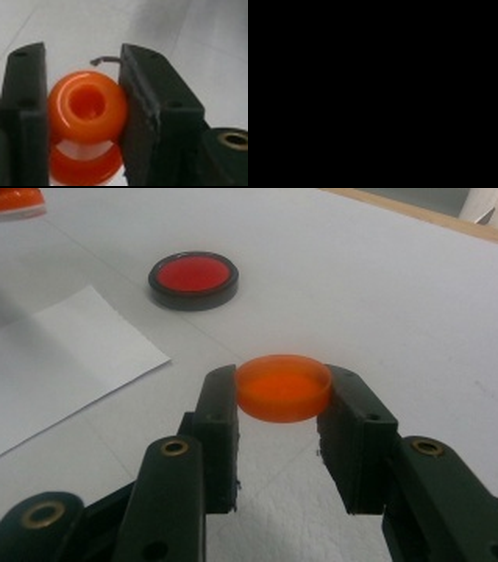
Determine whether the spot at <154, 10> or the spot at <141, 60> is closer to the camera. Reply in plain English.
Checking the spot at <154, 10> against the spot at <141, 60>, the one with less depth is the spot at <141, 60>.

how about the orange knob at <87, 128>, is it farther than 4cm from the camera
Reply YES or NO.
YES

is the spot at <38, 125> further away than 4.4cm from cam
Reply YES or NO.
YES

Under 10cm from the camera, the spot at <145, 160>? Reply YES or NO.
YES

